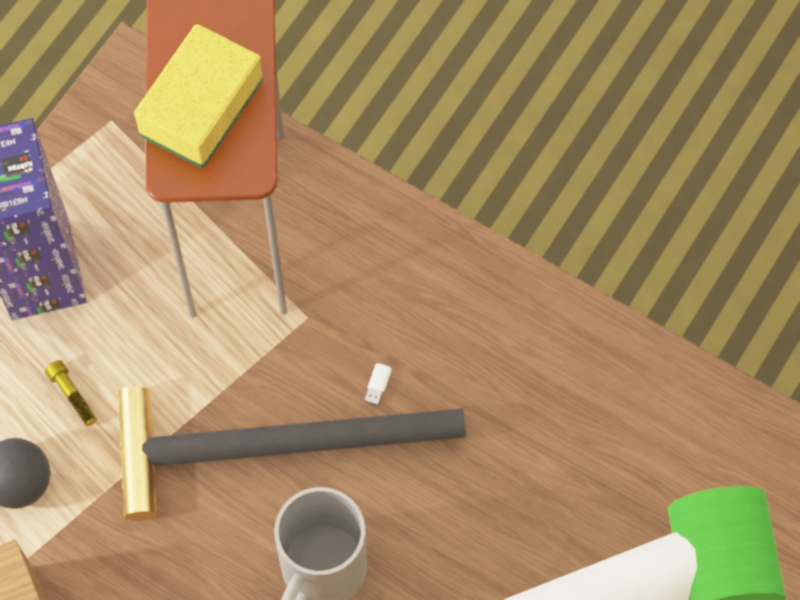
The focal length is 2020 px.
Prompt: What width must the gripper clear to close on the sponge @ (199, 96)?
Response: 0.2 feet.

Prompt: How long would the sponge @ (199, 96) be if I held it up to a ruler?
Response: 0.3 feet.

Prompt: Distance, the hammer @ (254, 442) to the sponge @ (199, 96)?
Response: 1.1 feet.

Prompt: What is the distance between the USB stick @ (377, 384) and the bolt @ (70, 391), measured point to point?
Response: 0.9 feet.

Prompt: Camera distance of the hammer @ (254, 442)?
Response: 5.6 feet.

